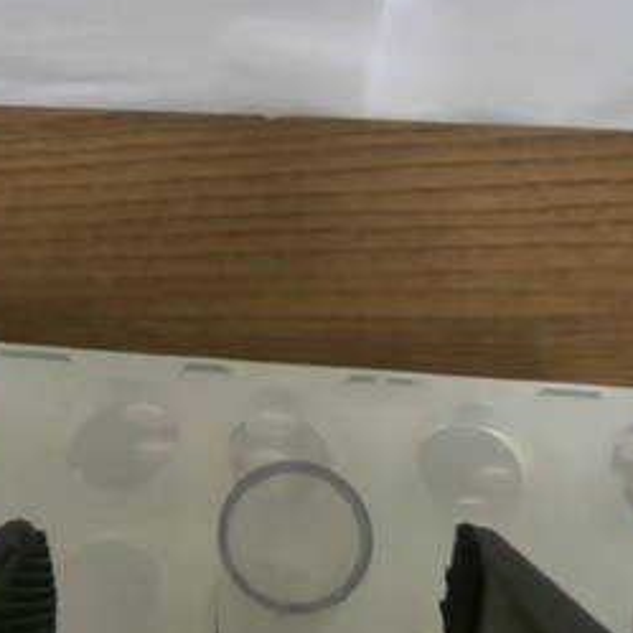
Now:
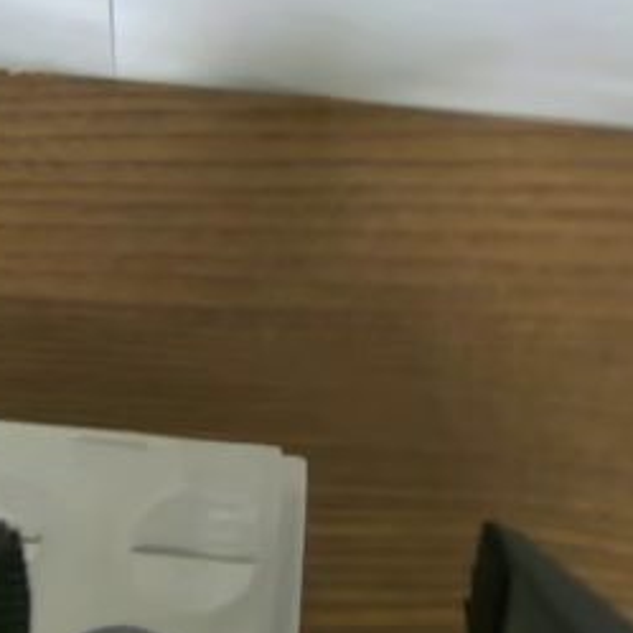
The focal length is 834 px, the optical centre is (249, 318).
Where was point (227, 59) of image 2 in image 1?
[470, 94]
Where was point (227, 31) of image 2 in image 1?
[477, 68]
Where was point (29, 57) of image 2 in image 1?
[285, 102]
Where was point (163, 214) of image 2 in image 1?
[428, 236]
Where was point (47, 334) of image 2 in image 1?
[342, 346]
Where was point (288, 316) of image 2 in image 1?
[560, 322]
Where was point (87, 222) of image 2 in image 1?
[360, 245]
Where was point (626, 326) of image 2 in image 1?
out of view
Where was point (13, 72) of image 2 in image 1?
[269, 117]
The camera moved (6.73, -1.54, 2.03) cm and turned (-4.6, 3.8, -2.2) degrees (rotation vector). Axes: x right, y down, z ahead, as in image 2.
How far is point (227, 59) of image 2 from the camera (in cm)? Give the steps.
Match in image 1: (470, 94)
Lens distortion: small
Without the rotation = (470, 94) rotated by (4.6, -3.8, 2.2) degrees = (426, 32)
Parallax in x = 426 - 227 = 199 px
Pixels from centre = 426 - 249 = 177 px
Depth = (focal length * move right - pixels from centre * move ahead) / parallax = (834 * 6.73 - 177 * 2.03) / 199 = (5612.82 - 359.31) / 199 = 5253.51 / 199 = 26.4 cm
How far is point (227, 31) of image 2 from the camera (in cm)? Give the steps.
Match in image 1: (477, 68)
Lens distortion: small
Without the rotation = (477, 68) rotated by (4.6, -3.8, 2.2) degrees = (435, 6)
Parallax in x = 435 - 227 = 208 px
Pixels from centre = 435 - 249 = 186 px
Depth = (focal length * move right - pixels from centre * move ahead) / parallax = (834 * 6.73 - 186 * 2.03) / 208 = (5612.82 - 377.58) / 208 = 5235.24 / 208 = 25.2 cm
